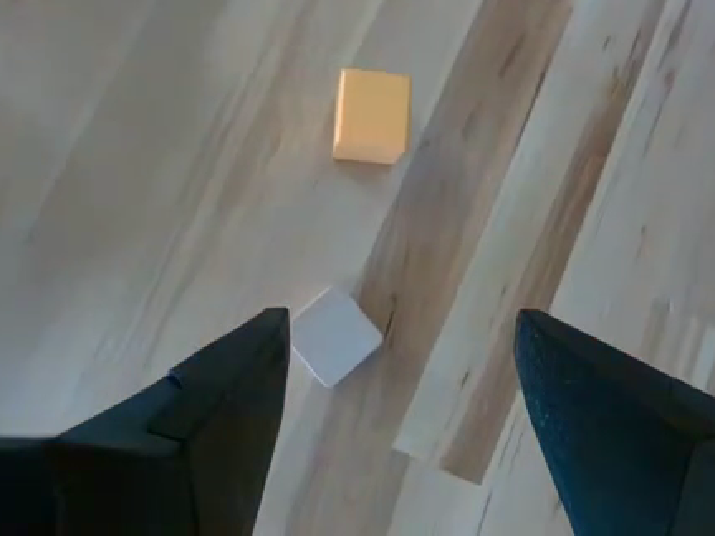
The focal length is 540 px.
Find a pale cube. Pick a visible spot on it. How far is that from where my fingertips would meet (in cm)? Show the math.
Where the fingertips would meet: pixel (413, 337), depth: about 11.0 cm
Pale cube: pixel (333, 338), depth: about 20.3 cm
Forward = object depth - fingertip depth = 20.3 - 11.0 = 9.3 cm
Right of the fingertips: about -2.1 cm
Down from the fingertips: about 1.7 cm
Straight-line distance = sqrt(forward^2 + right^2 + down^2) = sqrt(9.3^2 + (-2.1)^2 + 1.7^2) = 9.7 cm
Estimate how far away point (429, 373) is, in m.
0.235
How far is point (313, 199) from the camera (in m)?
0.236
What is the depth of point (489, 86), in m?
0.253
